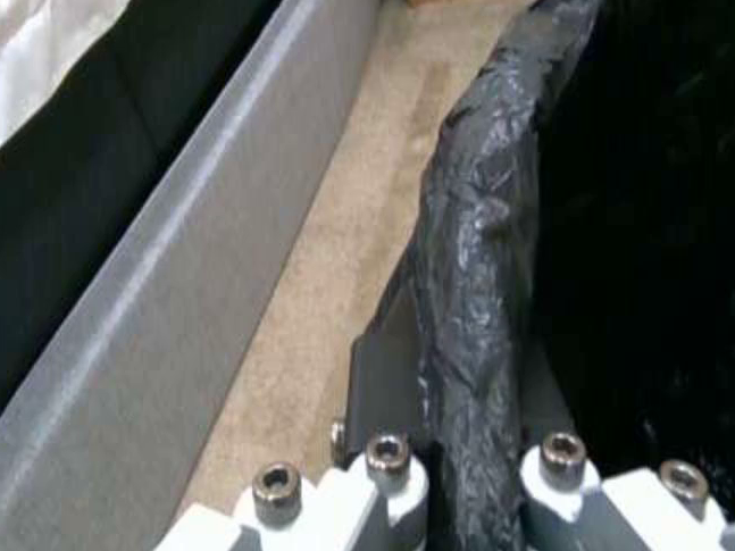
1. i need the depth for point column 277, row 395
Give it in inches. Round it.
around 25 inches
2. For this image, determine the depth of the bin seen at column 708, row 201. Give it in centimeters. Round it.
around 19 centimeters
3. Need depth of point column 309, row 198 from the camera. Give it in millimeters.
around 822 millimeters
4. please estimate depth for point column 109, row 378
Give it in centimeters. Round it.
around 48 centimeters
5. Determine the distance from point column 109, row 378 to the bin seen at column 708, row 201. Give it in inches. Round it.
around 18 inches
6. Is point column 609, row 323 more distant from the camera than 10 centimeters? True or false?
true
